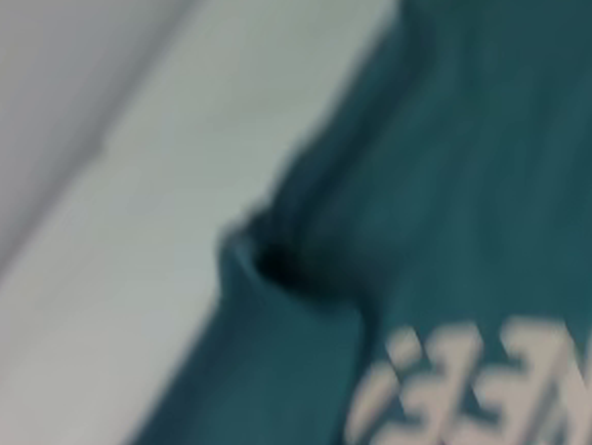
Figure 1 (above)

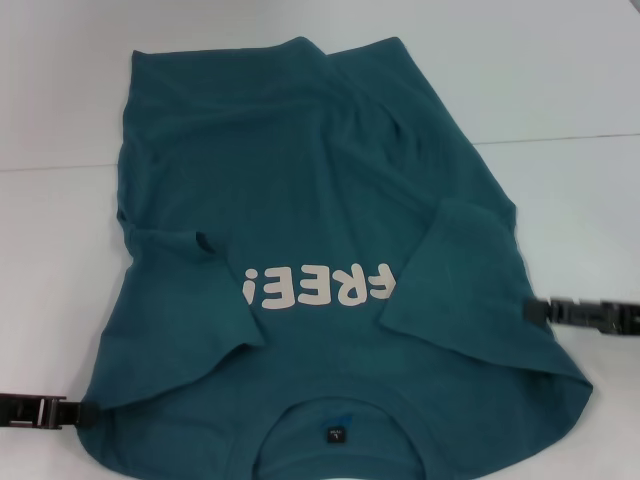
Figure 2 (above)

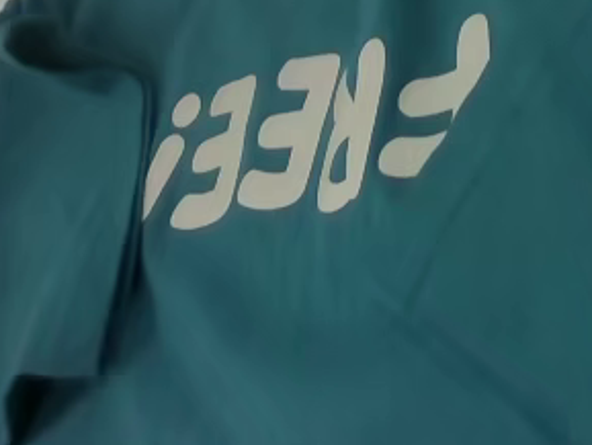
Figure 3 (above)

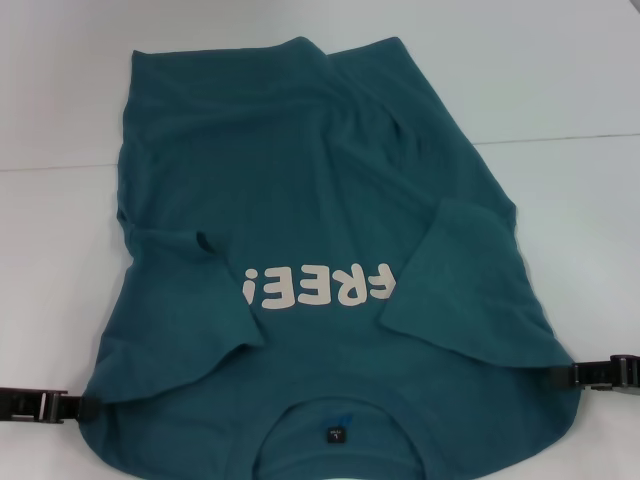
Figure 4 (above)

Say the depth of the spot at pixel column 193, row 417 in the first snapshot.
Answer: 55.4 cm
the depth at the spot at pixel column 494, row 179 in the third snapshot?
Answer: 31.1 cm
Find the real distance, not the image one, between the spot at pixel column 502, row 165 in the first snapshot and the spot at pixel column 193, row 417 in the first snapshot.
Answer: 17.3 cm
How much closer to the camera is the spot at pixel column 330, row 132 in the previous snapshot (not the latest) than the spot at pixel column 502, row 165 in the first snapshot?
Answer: 13.1 cm
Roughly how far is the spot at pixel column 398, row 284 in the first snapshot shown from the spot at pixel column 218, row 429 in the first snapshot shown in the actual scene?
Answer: 9.7 cm
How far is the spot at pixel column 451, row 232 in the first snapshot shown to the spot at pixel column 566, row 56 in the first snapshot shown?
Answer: 9.7 cm
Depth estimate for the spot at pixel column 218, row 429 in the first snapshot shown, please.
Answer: 53.4 cm
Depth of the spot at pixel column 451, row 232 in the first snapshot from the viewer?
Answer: 51.0 cm
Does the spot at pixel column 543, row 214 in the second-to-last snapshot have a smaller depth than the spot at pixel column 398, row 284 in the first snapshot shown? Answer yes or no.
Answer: yes
